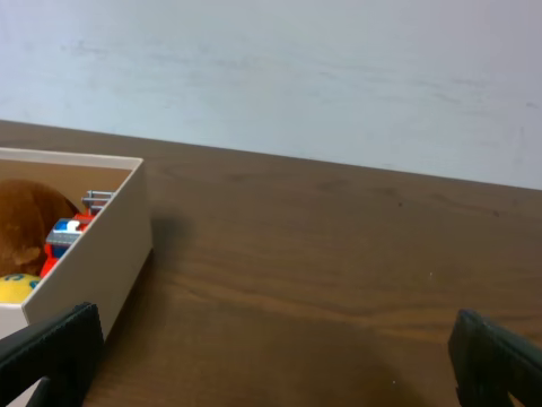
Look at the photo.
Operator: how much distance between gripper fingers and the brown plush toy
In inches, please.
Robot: 11 in
